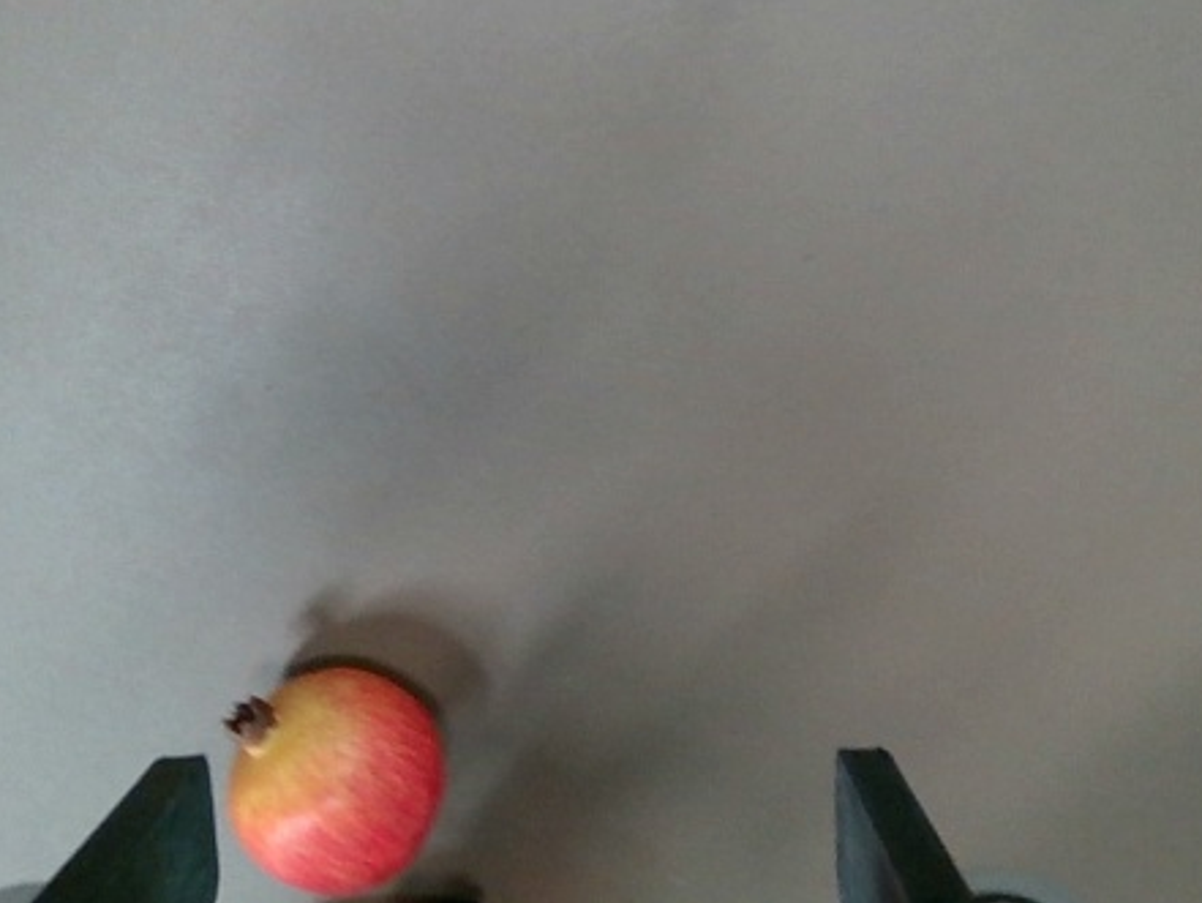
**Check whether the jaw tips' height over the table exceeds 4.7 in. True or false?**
true

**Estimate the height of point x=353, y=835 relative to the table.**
2.4 in

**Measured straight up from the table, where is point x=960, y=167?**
0.0 in

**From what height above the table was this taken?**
12.1 in

